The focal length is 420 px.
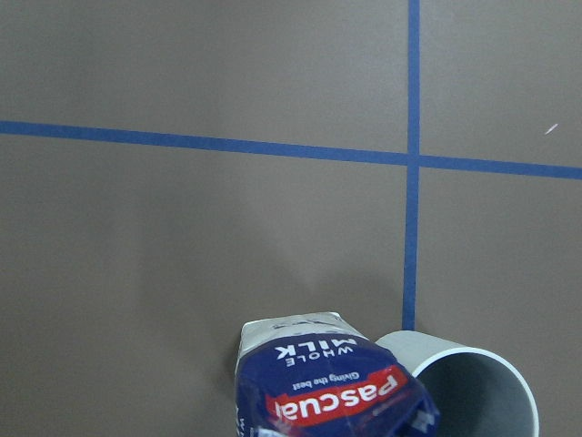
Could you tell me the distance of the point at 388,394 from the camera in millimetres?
162

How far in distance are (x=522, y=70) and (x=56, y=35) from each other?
0.38m

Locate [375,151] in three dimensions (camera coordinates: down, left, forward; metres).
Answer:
(-0.056, -0.067, 0.339)

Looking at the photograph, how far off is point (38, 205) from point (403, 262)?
280 mm

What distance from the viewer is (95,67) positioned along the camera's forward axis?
1.075 feet

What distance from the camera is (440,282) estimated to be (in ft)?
1.09

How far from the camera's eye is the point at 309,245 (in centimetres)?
32.7

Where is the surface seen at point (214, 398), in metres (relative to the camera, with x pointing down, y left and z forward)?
(0.129, 0.056, 0.308)

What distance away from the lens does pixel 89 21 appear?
0.33 metres

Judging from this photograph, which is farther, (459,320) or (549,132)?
(549,132)

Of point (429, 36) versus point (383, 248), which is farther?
point (429, 36)

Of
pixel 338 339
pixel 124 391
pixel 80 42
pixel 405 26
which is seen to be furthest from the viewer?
pixel 405 26

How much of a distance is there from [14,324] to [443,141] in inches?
13.96

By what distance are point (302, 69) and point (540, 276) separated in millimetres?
254

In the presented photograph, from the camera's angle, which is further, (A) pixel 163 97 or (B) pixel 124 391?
(A) pixel 163 97

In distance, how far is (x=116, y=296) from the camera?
1.019 feet

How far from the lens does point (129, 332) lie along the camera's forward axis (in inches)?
12.15

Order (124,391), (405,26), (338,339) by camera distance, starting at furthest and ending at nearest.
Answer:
(405,26)
(124,391)
(338,339)

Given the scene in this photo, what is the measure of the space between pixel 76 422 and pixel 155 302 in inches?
3.89

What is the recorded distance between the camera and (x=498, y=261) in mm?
339

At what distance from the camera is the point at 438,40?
0.35 metres

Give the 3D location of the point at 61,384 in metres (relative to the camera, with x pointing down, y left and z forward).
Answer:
(0.117, 0.164, 0.300)

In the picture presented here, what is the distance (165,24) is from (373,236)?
236 millimetres
